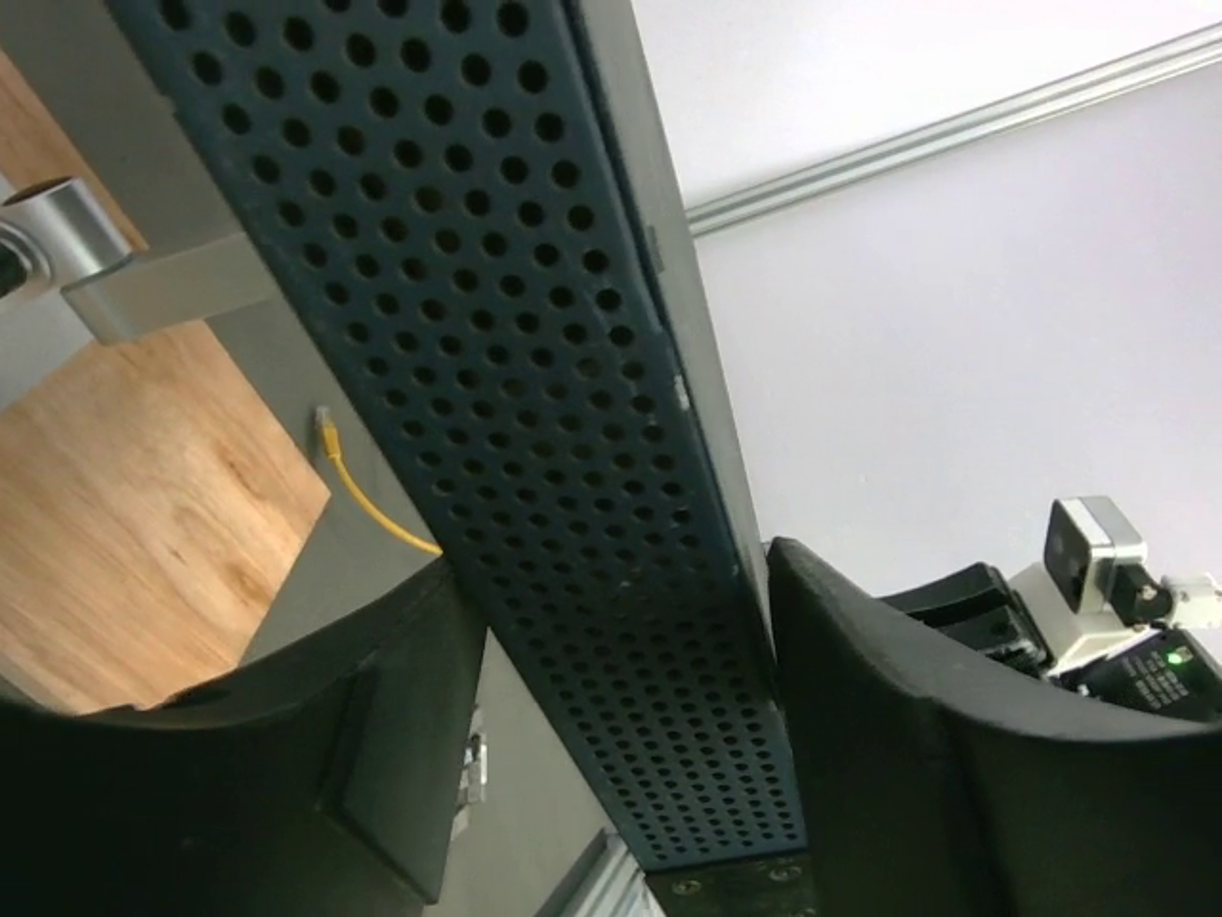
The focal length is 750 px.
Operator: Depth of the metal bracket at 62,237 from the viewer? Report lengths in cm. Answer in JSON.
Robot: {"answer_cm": 29.7}
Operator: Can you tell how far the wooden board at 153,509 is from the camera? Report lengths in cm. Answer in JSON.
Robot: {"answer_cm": 37.9}
